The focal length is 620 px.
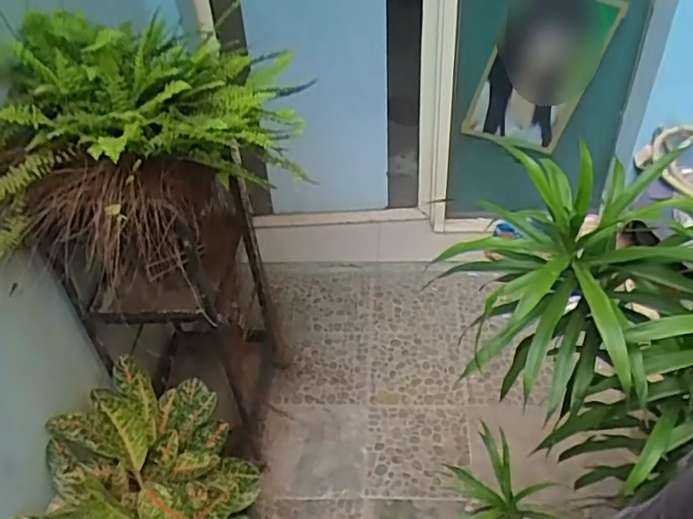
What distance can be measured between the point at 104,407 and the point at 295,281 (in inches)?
49.94

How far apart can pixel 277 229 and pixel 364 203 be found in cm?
37.7

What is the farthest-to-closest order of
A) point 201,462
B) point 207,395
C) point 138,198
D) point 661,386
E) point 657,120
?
1. point 657,120
2. point 207,395
3. point 201,462
4. point 138,198
5. point 661,386

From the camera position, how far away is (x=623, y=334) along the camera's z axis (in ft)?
2.271

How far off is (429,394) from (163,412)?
0.900m

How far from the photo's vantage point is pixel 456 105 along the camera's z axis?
2.184m

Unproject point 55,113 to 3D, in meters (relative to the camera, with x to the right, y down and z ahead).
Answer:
(-0.525, -0.264, 1.126)

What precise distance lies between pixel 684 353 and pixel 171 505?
35.24 inches

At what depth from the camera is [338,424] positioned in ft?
6.115

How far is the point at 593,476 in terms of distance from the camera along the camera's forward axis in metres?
1.135

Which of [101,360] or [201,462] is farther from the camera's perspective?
[101,360]

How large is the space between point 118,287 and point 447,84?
4.114 ft

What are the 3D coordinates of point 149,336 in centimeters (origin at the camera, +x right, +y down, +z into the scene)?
(-56.5, 22.2, 178.0)

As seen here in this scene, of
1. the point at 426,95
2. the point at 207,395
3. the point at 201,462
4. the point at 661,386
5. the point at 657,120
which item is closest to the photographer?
the point at 661,386

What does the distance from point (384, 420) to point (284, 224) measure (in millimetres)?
1013

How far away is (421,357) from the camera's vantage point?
2.076m

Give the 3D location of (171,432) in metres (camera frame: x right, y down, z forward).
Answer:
(-0.362, 0.358, 1.277)

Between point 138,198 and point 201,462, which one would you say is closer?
point 138,198

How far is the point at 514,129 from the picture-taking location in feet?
7.478

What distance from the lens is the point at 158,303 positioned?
4.764ft

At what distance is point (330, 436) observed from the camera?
6.044 ft

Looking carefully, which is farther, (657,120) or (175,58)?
(657,120)

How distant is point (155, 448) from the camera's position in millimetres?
1276
